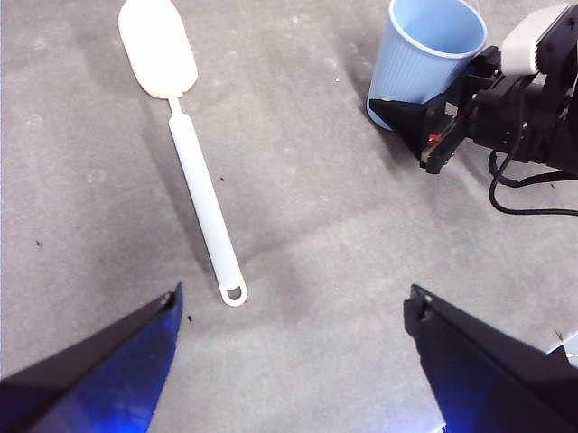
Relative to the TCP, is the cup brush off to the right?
No.
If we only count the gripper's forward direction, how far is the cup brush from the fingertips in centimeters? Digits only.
20.4
